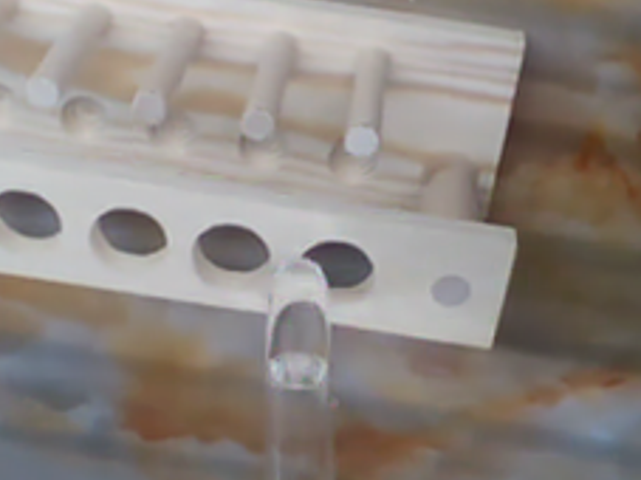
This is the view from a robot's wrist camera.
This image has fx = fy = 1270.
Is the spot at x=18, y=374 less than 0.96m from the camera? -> yes
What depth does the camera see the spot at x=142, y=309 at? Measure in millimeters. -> About 461mm from the camera.
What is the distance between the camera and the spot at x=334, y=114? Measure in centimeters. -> It's about 40.5cm away.
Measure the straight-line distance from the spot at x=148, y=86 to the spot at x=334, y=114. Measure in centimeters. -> About 7.8cm, straight-line.
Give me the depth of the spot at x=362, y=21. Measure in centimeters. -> Looks like 39.0cm.
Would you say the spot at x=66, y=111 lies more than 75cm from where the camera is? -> no
